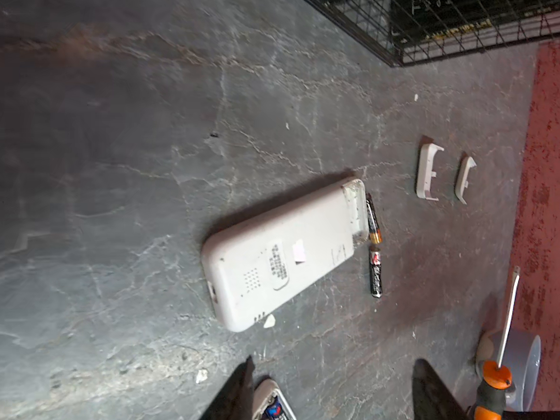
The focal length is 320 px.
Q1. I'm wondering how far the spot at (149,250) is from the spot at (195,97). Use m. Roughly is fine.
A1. approx. 0.07 metres

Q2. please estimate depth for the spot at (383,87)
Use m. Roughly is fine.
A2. approx. 0.27 metres

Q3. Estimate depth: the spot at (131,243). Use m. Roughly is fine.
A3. approx. 0.16 metres

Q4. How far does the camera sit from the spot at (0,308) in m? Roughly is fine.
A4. approx. 0.14 metres

